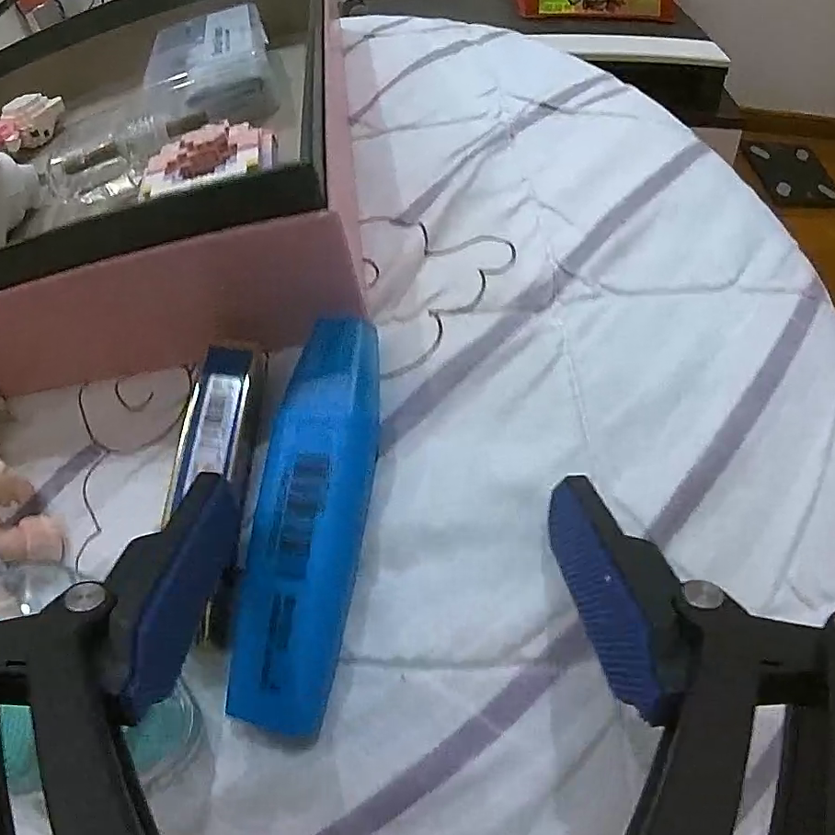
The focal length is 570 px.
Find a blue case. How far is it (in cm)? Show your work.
Pixel: (310, 514)
Endpoints: (253, 514), (362, 535)
Size in the image = √((362 - 253)² + (535 - 514)²) = 111 px
True size ≈ 2.5 cm
Distance from the camera = focal length × true size / size in the image = 570 × 2.5 / 111 = 12.8 cm
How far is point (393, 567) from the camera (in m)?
0.121
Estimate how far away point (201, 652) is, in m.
0.113
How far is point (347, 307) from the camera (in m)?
0.154
